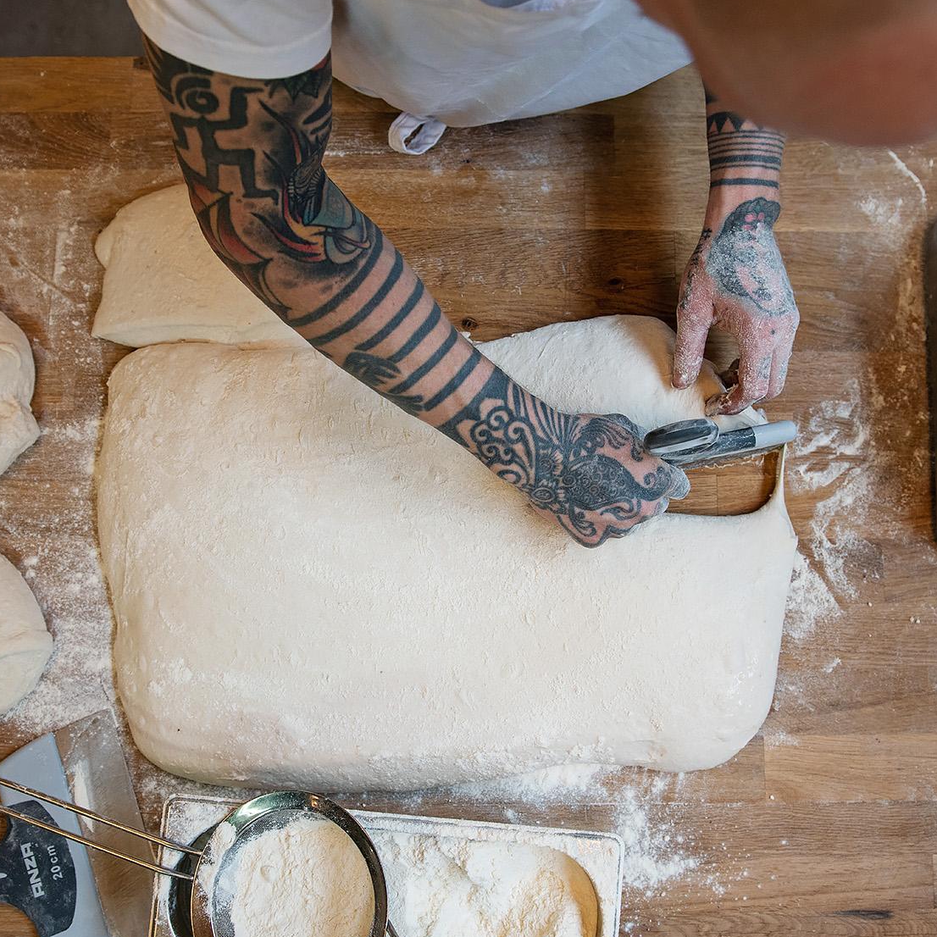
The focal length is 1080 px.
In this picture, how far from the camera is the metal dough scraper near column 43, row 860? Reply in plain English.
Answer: The metal dough scraper near column 43, row 860 sits about 886 mm away.
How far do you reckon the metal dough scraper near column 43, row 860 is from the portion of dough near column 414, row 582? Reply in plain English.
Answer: The distance is about 381 mm.
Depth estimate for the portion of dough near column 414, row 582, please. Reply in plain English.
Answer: Its depth is about 871 mm.
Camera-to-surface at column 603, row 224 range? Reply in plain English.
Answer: Approximately 972 mm.
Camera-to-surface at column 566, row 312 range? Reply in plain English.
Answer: The surface at column 566, row 312 sits about 966 mm away.
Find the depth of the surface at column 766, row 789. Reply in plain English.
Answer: About 933 mm.
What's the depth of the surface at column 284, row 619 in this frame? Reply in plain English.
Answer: Estimated at 872 mm.
